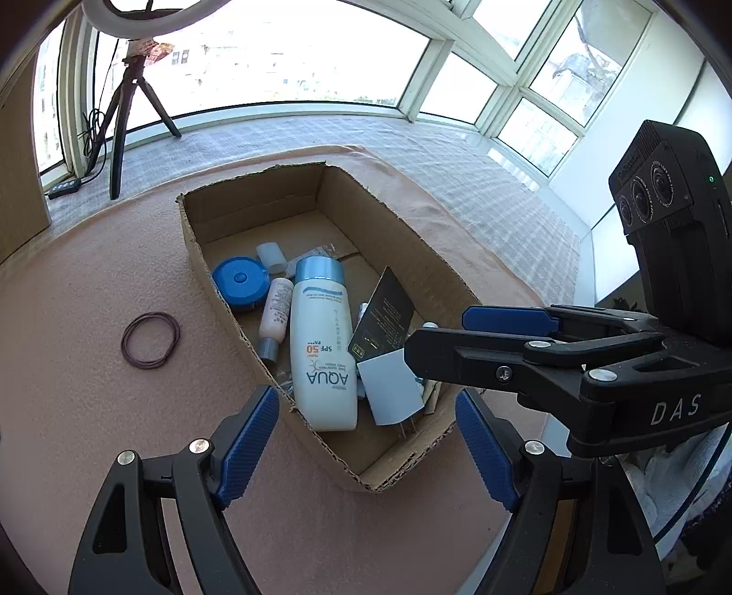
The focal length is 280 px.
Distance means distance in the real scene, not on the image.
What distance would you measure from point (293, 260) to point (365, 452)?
0.580ft

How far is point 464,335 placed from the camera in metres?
0.09

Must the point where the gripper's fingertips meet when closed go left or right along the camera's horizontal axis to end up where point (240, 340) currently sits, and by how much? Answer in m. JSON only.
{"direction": "left", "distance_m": 0.070}

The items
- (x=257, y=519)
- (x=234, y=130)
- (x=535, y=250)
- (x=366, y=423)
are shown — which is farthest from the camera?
(x=535, y=250)

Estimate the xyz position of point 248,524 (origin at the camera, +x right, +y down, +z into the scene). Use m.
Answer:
(-0.076, 0.135, 0.130)

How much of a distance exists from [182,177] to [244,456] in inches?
14.05

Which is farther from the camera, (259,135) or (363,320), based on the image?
(259,135)

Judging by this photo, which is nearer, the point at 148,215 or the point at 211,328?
the point at 211,328

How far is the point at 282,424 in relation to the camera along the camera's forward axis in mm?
178

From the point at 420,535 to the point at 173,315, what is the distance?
25.7 centimetres

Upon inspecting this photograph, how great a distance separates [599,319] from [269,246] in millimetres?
251

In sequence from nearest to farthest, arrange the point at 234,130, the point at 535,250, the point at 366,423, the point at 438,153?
1. the point at 366,423
2. the point at 234,130
3. the point at 535,250
4. the point at 438,153

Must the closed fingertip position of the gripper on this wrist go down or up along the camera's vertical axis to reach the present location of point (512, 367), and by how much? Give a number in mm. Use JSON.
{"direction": "up", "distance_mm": 18}

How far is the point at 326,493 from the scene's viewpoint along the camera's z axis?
16.0 cm

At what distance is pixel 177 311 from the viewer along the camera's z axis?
0.19 m

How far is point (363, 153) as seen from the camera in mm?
447

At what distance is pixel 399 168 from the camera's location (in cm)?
47.5

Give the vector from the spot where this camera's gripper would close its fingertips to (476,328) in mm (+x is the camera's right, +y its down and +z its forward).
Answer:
(66, -25, 33)

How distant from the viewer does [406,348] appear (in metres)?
0.10

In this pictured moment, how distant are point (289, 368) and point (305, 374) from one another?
0.03 m

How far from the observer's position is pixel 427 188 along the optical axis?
1.523 feet

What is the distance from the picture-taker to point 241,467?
72mm

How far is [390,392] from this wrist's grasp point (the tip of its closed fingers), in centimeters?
5.5

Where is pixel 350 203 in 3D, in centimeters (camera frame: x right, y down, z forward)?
(-1.8, -11.2, 27.6)

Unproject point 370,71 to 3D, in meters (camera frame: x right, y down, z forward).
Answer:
(0.007, -0.644, 0.551)

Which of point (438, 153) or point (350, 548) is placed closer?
point (350, 548)

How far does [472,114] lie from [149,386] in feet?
4.98
